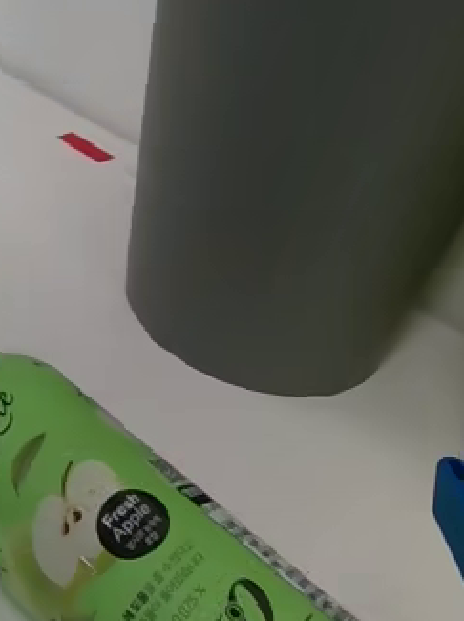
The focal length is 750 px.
Operator: From where this photo was taken, how far away is point [182, 272] (centimetres)? Round it.
Robot: About 36cm
Operator: Hey, which is nearer the camera, point [266, 555] or point [422, 96]?
Robot: Point [266, 555]
Operator: Find the distance between point [8, 37] and the camera. In centimetres, please. Round it.
Robot: About 63cm
Operator: How far is point [300, 413] from me, looking through this camera (centimetres)? Round it.
Robot: About 38cm
Operator: How far are point [300, 413] and point [8, 37] from each other (centimetres)? Round it.
Robot: About 44cm
Operator: Determine the distance from point [224, 449] to point [422, 96]. In centimetres, please. Round it.
Robot: About 17cm
